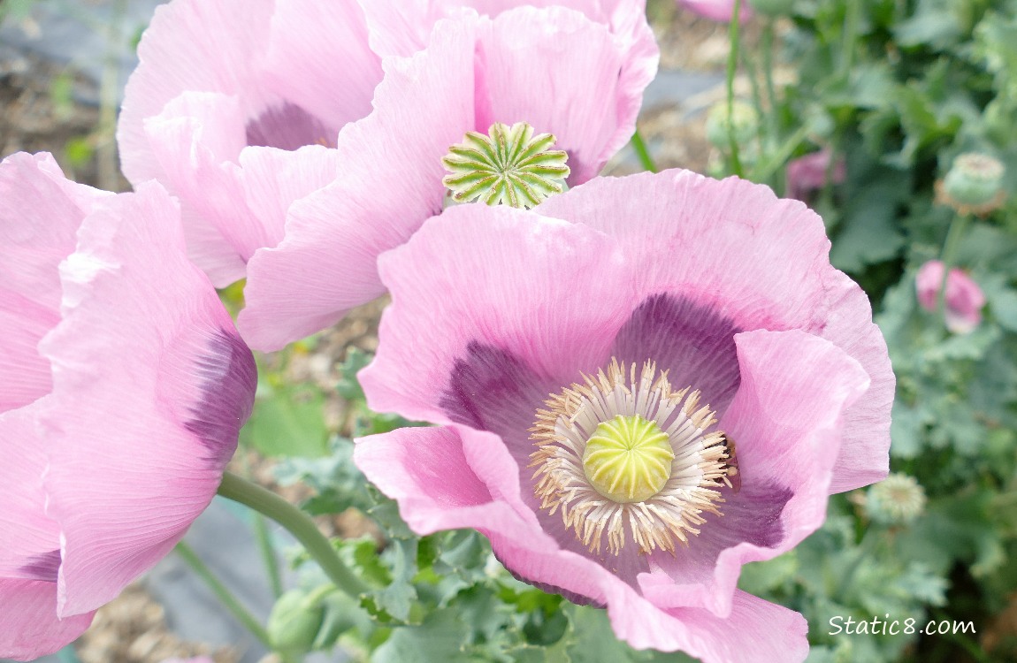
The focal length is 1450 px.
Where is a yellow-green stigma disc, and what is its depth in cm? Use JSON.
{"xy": [506, 167], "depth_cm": 26.5}
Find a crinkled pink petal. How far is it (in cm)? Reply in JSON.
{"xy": [134, 398], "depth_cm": 24.4}
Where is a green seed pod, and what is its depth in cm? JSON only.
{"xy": [972, 184], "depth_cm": 45.5}
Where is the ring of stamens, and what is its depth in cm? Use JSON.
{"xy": [631, 407], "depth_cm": 29.9}
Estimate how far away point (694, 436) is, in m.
0.296
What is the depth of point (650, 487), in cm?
28.3
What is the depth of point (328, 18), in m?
0.284
